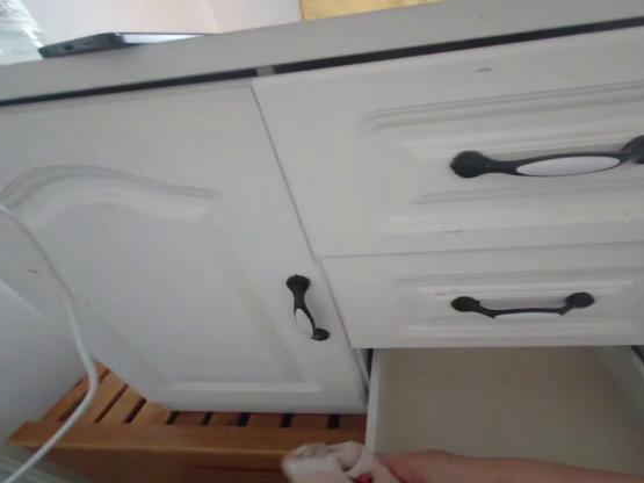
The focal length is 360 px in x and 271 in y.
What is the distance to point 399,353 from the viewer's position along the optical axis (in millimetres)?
632

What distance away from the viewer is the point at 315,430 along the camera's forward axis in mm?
647

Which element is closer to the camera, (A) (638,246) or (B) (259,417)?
(A) (638,246)

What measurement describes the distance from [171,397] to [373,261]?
0.593 m

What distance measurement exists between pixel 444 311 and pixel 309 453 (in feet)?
0.743

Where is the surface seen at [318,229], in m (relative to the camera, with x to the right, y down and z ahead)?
(0.001, -0.014, 0.333)

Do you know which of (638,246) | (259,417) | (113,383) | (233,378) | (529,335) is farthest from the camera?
(113,383)

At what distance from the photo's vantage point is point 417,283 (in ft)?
1.190

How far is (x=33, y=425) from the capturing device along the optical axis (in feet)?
2.713

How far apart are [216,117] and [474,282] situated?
299mm

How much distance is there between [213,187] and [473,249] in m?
0.240

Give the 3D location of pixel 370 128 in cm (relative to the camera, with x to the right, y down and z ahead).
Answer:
(3.6, -10.4, 24.9)

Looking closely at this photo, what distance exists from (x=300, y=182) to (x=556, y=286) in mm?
277

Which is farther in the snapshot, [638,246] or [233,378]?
[233,378]

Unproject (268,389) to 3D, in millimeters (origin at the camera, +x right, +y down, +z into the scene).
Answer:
(-81, 323, 601)

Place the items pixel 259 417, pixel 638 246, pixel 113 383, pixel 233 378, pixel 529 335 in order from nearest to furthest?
pixel 638 246, pixel 529 335, pixel 233 378, pixel 259 417, pixel 113 383

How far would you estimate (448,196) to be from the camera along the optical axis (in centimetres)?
27.3

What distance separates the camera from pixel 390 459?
13.23 inches

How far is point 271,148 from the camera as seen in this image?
28.2 cm

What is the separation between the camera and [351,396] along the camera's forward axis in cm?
58.5

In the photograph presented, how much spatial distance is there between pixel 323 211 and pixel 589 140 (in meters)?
0.206

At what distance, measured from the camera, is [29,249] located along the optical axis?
0.438 m
